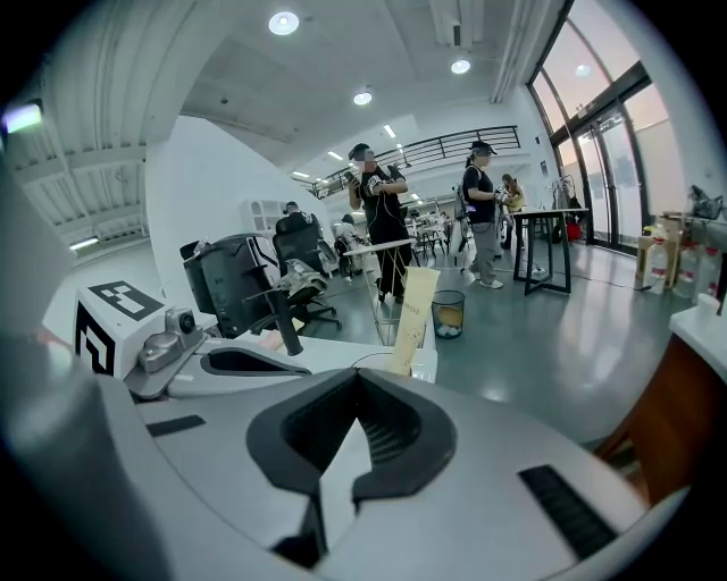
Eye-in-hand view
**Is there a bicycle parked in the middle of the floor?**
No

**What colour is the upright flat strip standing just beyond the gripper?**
Pale yellow

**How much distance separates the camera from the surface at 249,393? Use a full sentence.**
Judging by eye, the surface at 249,393 is 0.07 m from the camera.

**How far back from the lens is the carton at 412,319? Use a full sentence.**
The carton at 412,319 lies at roughly 0.17 m from the camera.

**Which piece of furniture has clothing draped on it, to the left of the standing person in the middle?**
Chair

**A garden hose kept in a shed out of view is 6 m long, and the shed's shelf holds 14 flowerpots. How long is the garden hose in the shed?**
6 m

